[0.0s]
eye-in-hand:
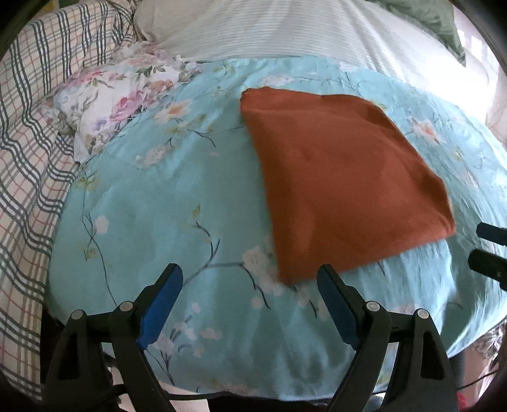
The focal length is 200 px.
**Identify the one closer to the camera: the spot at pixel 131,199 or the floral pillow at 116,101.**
the spot at pixel 131,199

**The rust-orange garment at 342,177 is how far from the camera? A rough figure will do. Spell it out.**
one hundred seventy-eight millimetres

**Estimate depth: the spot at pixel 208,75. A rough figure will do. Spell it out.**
four hundred nineteen millimetres

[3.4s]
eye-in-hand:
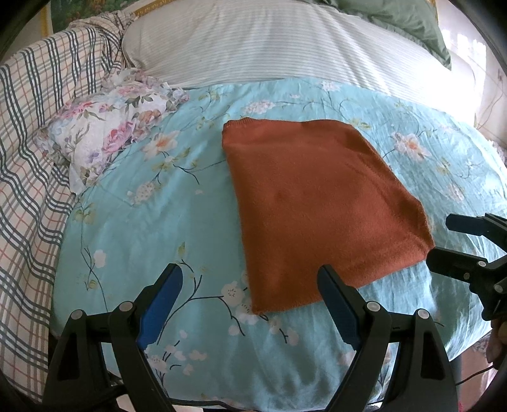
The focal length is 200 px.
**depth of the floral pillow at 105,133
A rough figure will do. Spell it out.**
three hundred fifty millimetres

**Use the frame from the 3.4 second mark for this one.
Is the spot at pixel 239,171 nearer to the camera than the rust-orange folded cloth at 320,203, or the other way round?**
the rust-orange folded cloth at 320,203

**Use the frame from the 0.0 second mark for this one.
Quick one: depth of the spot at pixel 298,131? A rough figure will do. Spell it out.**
two hundred nineteen millimetres

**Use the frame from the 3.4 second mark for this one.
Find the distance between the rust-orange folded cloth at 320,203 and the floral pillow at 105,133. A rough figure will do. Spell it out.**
four hundred eighty-seven millimetres

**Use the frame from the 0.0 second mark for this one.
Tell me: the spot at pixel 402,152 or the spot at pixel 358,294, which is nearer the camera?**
the spot at pixel 358,294

